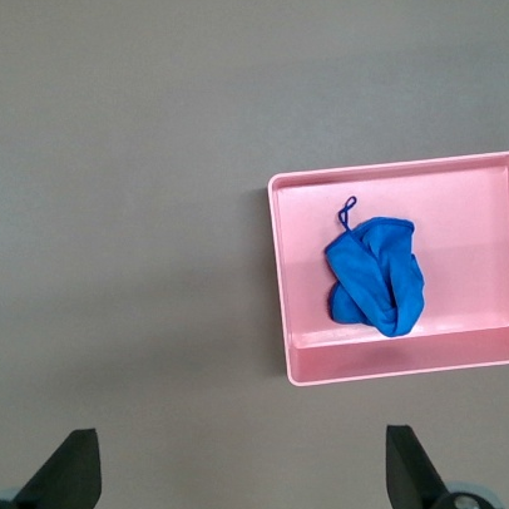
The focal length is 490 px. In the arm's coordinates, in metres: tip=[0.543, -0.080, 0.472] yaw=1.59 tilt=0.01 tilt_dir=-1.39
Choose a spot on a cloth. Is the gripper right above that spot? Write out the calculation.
Cloth: at (376, 276)
Going straight down, the gripper lands at: (267, 262)
Error right in the image: about 0.134 m
Error up in the image: about -0.013 m
Image right, in the arm's axes = (cos(yaw), sin(yaw)) = (cos(1.59), sin(1.59)) = (-0.019, 1.000)
Image up, in the arm's axes = (-sin(yaw), cos(yaw)) = (-1.000, -0.019)
Move = error right * image right + error up * image up = 0.134 * (-0.019, 1.000) + (-0.013) * (-1.000, -0.019) = (0.010, 0.134) m
New position = tip + move = (0.543, -0.080) + (0.010, 0.134) = (0.553, 0.054) m
Distance to move = sqrt(0.010^2 + 0.134^2) = 0.134 m
Lined up (within 0.02 m)? 0.134 >= 0.02, so no
